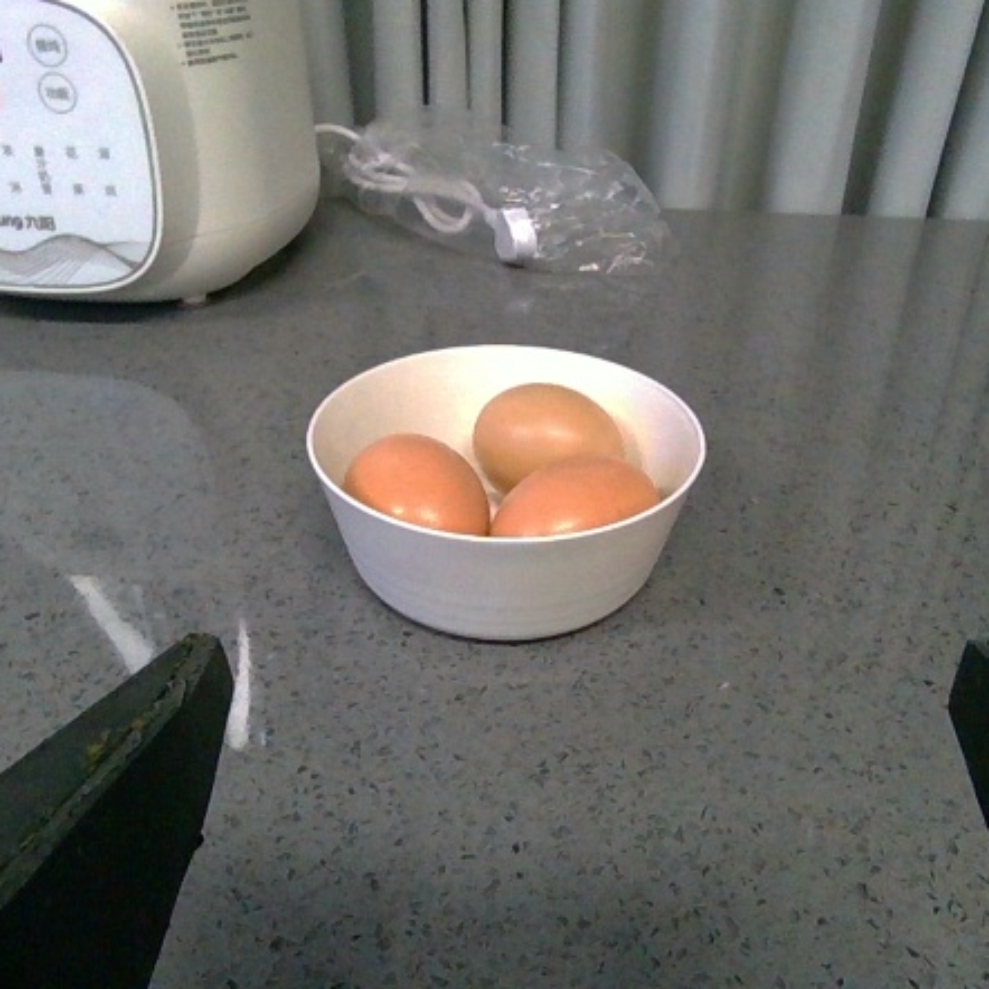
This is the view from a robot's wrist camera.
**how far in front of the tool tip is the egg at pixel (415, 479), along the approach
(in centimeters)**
Approx. 14.1 centimeters.

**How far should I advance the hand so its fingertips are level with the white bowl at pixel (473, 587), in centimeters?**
Approx. 11.0 centimeters.

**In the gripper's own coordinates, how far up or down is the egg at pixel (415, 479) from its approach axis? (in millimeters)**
61 millimeters down.

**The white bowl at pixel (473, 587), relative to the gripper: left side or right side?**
Left.

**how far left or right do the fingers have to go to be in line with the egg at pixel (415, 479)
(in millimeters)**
33 millimeters left.

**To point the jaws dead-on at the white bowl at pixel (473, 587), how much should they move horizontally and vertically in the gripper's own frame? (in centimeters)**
1.6 centimeters left, 7.5 centimeters down.

